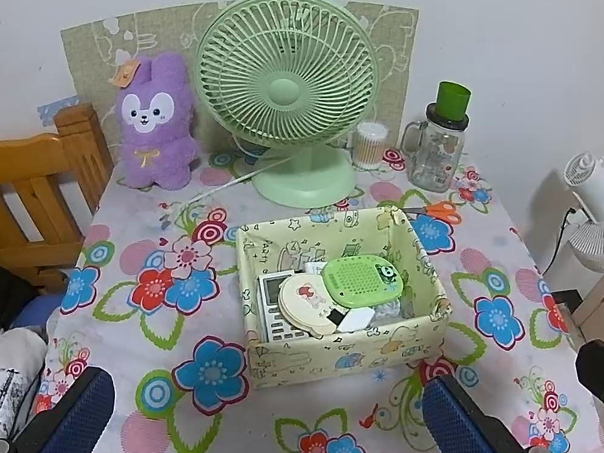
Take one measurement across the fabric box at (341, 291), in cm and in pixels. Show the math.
Physical size ~ 17.7 cm
Opposite edges: (328, 213), (355, 371)
Size in the image = sqrt((355 - 328)**2 + (371 - 213)**2) = 160 px
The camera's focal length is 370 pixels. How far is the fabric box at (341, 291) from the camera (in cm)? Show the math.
Distance = focal length * physical size / size in the image = 370 * 17.7 / 160 = 40.9 cm
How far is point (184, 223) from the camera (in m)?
0.559
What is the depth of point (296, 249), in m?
0.433
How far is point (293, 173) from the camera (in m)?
0.593
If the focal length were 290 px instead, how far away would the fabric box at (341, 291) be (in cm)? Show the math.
Distance = focal length * physical size / size in the image = 290 * 17.7 / 160 = 32.1 cm
